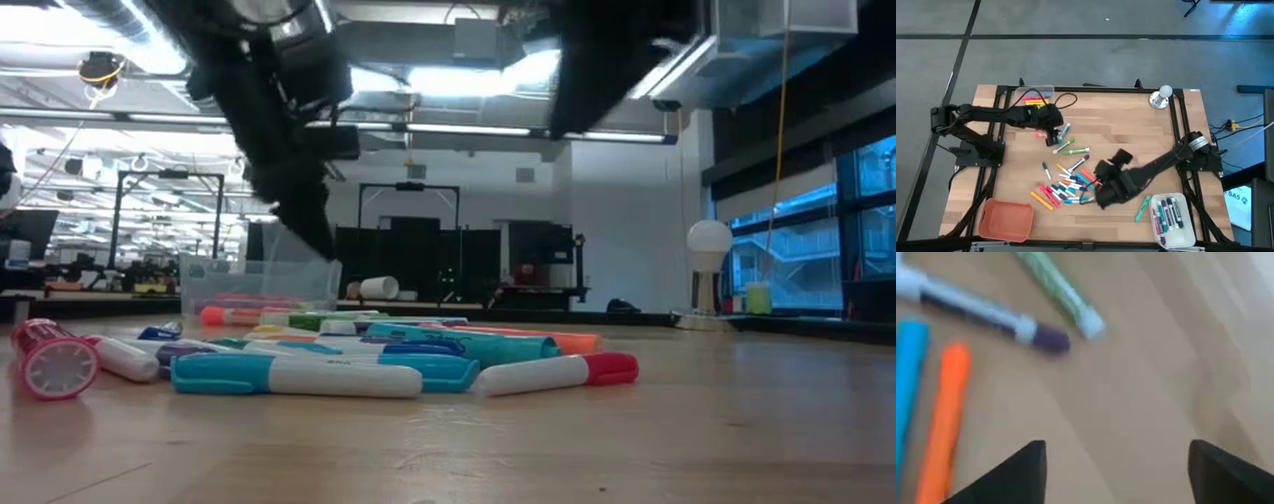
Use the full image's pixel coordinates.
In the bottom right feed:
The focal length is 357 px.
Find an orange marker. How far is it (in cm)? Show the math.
Pixel: (940, 437)
Opposite edges: (929, 429), (959, 435)
Size in the image = √((959 − 929)² + (435 − 429)²) = 31 px
Physical size ≈ 1.8 cm
Depth = focal length × physical size ÷ size in the image = 357 × 1.8 ÷ 31 = 20.7 cm
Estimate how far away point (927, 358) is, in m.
0.236
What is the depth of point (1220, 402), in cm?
32.3
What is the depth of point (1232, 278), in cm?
36.9
